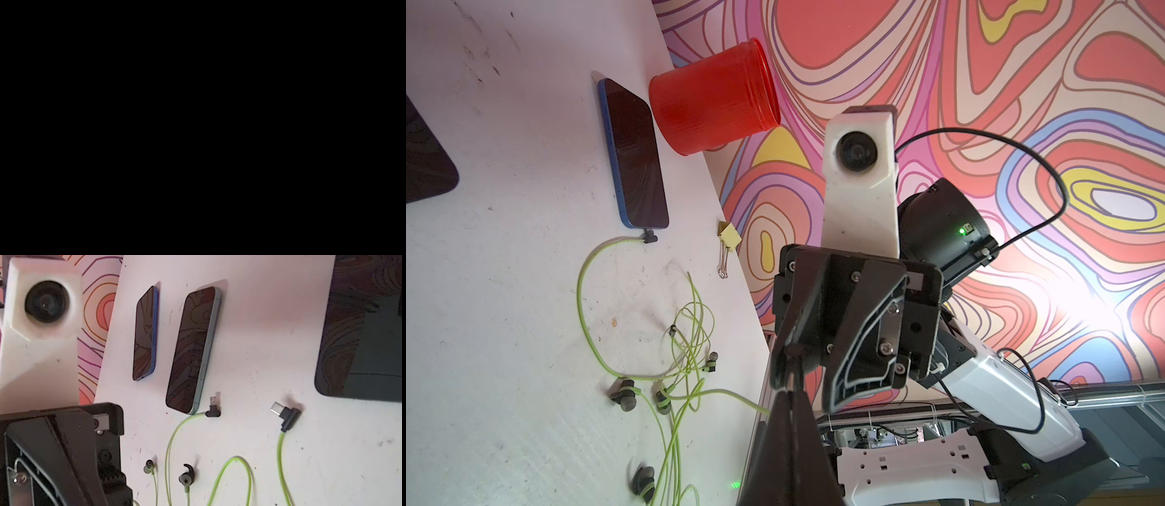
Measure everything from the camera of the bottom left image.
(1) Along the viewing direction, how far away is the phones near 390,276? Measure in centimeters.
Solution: approx. 25.8 cm
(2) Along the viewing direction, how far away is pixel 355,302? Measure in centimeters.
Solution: approx. 27.2 cm
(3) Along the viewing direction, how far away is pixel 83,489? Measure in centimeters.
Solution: approx. 12.0 cm
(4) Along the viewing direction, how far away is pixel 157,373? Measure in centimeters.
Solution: approx. 51.0 cm
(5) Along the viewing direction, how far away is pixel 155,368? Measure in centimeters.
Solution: approx. 51.6 cm
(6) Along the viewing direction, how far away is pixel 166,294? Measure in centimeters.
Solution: approx. 53.5 cm
